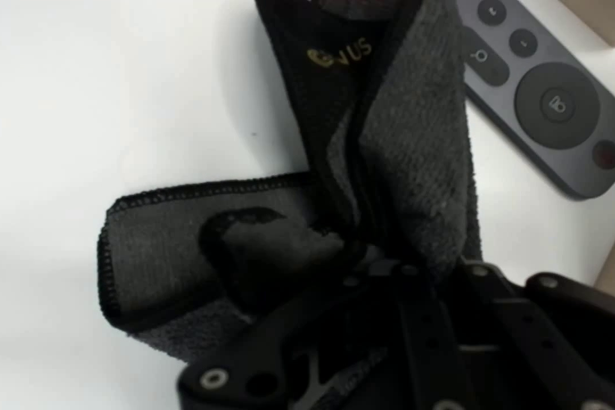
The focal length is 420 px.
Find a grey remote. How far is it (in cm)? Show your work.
Location: (534, 90)
Endpoints: (499, 127), (572, 55)
Span in pixels = √((572 - 499)² + (127 - 55)²) = 103 px
Physical span ≈ 4.8 cm
Distance from the camera = focal length · physical span / span in pixels = 420 · 4.8 / 103 = 19.6 cm
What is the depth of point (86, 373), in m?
0.169
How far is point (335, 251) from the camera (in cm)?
15.4
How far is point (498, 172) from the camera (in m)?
0.189
